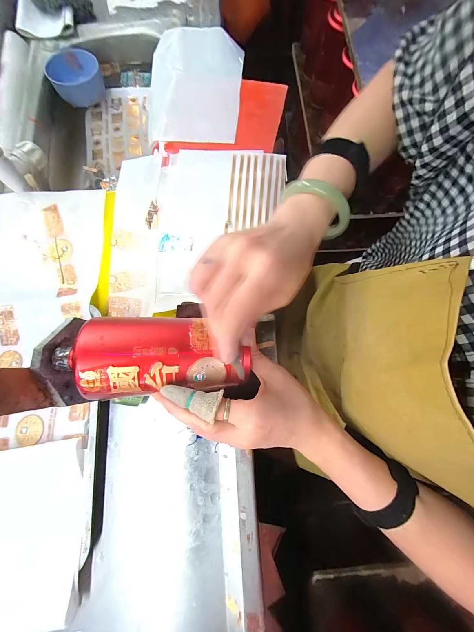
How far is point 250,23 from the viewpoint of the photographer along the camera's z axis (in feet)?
2.67

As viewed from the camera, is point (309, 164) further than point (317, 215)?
Yes

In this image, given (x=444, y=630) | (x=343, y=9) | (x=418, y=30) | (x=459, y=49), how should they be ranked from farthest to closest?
(x=343, y=9), (x=444, y=630), (x=418, y=30), (x=459, y=49)

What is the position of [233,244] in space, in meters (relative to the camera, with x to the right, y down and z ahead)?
(-0.003, -0.057, 0.186)

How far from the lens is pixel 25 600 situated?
0.971ft

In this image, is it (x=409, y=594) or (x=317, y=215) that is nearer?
(x=317, y=215)

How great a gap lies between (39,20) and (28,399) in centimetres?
82.7

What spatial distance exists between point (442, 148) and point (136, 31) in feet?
2.38

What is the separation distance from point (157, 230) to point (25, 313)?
243 millimetres

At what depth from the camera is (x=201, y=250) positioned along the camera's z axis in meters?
0.39

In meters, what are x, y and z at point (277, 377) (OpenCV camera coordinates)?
(0.042, 0.065, 0.249)

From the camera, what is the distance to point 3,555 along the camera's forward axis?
0.34 meters

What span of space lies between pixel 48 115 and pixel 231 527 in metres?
0.85

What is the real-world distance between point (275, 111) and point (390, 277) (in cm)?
42.5

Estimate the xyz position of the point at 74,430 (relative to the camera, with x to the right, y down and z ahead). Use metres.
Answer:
(-0.230, 0.161, 0.334)

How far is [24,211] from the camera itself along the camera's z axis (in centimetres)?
41.2

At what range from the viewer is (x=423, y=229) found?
0.26 m

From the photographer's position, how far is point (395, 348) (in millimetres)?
173

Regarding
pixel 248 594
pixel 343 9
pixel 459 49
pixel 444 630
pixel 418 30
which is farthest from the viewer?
pixel 343 9

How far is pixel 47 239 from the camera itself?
400mm

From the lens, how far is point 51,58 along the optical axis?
0.54 m

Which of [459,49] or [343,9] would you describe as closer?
[459,49]

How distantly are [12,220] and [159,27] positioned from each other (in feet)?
1.75
